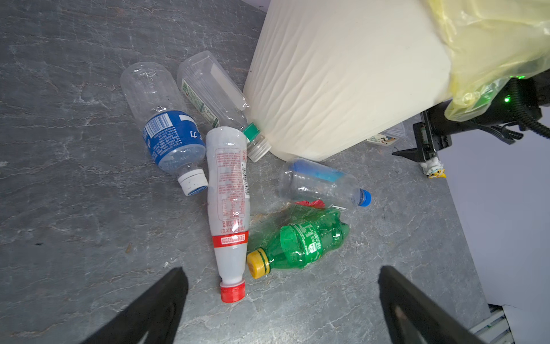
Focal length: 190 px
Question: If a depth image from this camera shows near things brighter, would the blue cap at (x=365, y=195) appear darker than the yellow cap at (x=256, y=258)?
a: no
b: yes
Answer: b

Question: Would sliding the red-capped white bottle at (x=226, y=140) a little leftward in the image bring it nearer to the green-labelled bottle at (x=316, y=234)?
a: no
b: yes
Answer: a

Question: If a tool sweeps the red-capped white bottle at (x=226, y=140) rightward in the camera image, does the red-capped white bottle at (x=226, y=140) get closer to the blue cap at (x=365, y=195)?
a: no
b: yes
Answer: b

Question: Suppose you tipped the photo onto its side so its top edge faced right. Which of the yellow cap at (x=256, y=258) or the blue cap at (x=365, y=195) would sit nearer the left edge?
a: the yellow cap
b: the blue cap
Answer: a

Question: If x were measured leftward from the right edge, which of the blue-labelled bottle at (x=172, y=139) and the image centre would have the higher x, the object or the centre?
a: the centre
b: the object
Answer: b

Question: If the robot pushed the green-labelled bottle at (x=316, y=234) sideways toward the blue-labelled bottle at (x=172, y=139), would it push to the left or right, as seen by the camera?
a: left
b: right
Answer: a

